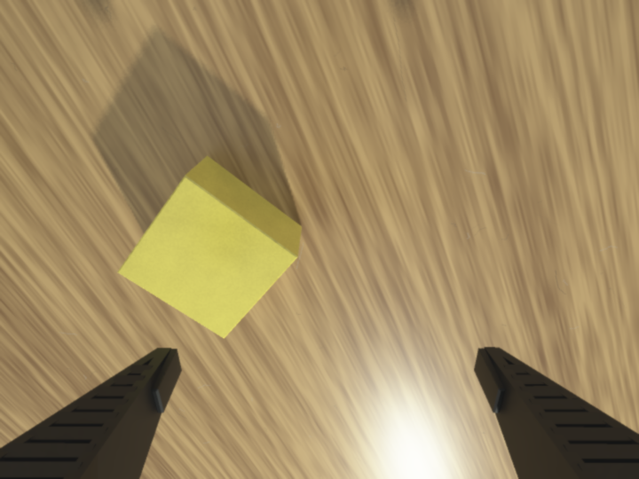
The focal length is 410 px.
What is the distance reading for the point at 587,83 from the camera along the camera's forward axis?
0.481ft

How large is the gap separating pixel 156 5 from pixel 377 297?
14.2 cm

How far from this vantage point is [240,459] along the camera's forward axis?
0.233 m

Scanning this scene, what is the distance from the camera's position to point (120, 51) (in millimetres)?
144

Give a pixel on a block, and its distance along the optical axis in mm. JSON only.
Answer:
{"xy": [213, 248], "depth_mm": 145}

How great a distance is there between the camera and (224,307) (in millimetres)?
155

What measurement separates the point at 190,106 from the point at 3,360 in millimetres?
165

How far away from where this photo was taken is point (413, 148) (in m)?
0.157

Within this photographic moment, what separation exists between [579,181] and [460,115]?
0.057 m

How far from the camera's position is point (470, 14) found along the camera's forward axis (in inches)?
5.42

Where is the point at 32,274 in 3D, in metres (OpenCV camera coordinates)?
(-0.129, 0.016, 0.183)

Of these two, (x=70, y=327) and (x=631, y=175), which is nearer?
(x=631, y=175)

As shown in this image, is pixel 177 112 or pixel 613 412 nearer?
pixel 177 112

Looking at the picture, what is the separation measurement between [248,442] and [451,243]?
0.157 meters

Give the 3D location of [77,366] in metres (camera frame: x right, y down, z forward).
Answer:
(-0.122, 0.064, 0.206)

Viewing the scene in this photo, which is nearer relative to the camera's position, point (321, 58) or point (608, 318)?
point (321, 58)

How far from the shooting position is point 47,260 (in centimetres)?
18.0

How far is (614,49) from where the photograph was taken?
0.465 feet
